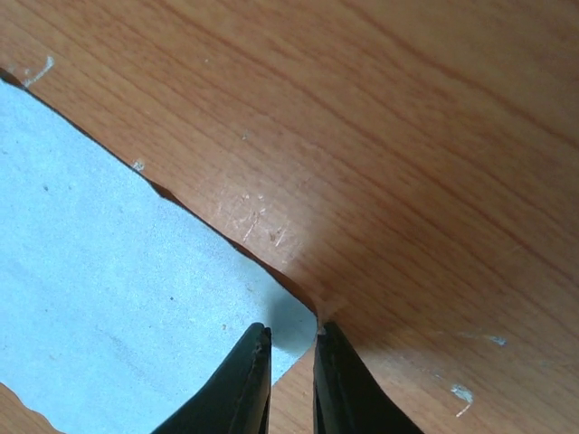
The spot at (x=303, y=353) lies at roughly 100 millimeters from the camera.
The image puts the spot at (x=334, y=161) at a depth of 79 millimeters.
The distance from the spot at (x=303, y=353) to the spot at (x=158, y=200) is 59 millimeters.
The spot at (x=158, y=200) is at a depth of 97 millimeters.
